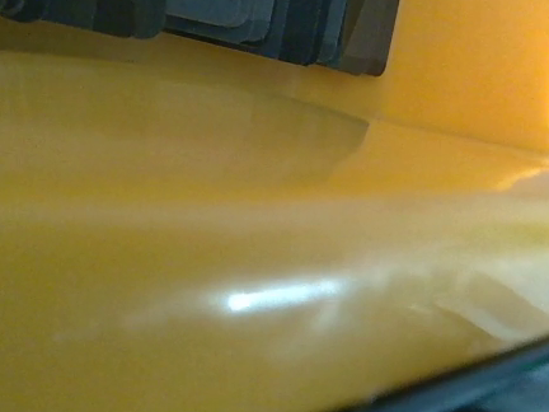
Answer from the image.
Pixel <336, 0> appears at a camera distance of 0.11m.
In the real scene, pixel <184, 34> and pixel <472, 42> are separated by 0.07m, point to point.
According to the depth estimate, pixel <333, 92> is 0.12m from the camera.
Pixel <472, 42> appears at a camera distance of 0.11m.
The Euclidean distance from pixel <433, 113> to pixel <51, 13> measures 0.09m.
